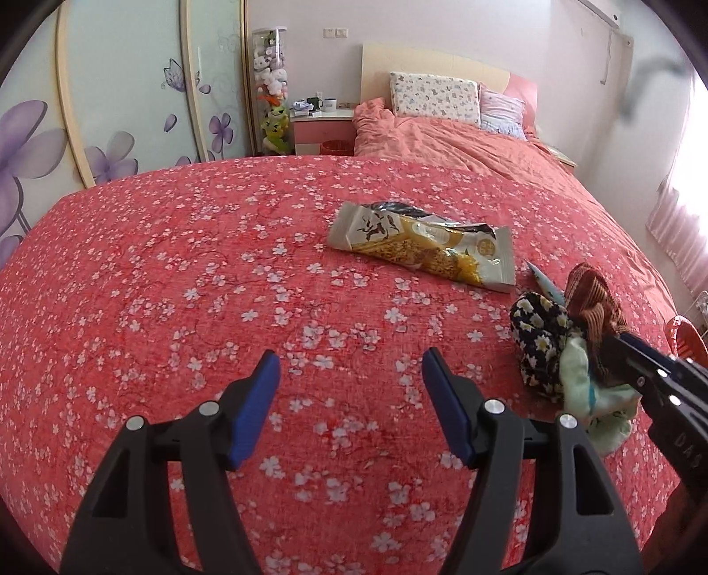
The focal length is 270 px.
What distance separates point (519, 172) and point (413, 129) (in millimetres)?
620

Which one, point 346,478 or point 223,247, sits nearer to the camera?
point 346,478

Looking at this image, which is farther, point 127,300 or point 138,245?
point 138,245

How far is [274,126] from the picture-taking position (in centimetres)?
167.6

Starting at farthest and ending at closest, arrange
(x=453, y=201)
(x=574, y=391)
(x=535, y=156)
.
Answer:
1. (x=535, y=156)
2. (x=453, y=201)
3. (x=574, y=391)

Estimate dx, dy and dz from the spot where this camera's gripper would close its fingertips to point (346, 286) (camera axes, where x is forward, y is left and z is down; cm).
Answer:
(5.8, 0.4, -3.7)

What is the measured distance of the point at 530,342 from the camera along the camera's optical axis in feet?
0.41

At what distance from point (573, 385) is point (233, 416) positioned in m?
0.14

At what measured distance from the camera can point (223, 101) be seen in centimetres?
127.9

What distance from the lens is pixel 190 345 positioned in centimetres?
15.0

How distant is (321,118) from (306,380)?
180.3 centimetres

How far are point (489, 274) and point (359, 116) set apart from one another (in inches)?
64.19

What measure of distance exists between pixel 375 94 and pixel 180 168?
1.77 meters

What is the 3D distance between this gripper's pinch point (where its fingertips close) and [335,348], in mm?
27

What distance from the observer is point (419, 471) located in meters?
0.11

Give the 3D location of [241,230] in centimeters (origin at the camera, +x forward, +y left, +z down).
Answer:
(22.9, 10.1, -5.3)

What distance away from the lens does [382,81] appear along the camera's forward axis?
1.50 metres

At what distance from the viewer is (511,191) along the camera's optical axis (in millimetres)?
320

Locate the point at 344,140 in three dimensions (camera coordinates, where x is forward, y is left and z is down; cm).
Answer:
(160.9, 5.7, -98.4)

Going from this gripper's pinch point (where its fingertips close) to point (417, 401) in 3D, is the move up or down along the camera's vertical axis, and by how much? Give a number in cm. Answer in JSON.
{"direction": "down", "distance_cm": 2.6}

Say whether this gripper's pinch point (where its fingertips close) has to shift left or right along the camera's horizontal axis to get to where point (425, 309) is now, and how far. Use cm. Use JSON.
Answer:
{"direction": "right", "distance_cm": 4.9}

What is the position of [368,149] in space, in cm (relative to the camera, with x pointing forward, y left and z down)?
(111.1, -7.3, -63.0)

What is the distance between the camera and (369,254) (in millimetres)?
206

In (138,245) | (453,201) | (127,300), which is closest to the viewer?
(127,300)

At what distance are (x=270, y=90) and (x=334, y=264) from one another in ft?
6.42

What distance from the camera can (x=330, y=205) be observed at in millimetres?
259

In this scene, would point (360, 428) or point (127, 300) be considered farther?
point (127, 300)
